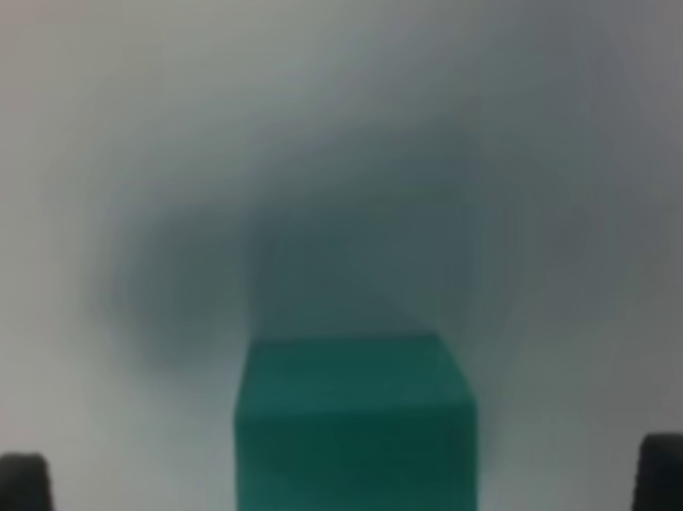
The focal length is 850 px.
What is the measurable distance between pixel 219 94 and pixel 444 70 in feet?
0.14

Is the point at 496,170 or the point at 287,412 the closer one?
the point at 287,412

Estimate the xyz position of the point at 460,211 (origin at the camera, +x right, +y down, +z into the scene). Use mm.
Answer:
(23, -8, 165)

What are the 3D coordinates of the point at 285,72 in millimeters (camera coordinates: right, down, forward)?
(-10, -34, 160)

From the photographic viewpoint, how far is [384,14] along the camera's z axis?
0.523ft

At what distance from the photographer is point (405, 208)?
0.539 feet

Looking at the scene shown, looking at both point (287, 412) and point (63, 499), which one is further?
point (63, 499)

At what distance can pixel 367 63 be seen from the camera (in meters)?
0.16

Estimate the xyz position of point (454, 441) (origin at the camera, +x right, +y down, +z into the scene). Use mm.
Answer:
(17, 28, 131)

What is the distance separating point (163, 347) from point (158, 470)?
0.083 feet

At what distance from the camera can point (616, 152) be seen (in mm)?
165

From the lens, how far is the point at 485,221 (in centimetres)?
16.5

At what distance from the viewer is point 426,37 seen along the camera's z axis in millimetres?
160

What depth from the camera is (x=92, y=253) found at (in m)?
0.16

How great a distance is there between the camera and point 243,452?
0.13m

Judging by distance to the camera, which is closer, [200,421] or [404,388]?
[404,388]

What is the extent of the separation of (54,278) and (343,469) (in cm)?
7.0

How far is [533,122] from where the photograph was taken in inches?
6.44

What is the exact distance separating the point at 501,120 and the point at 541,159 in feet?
0.04

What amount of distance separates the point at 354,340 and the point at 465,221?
0.03 meters
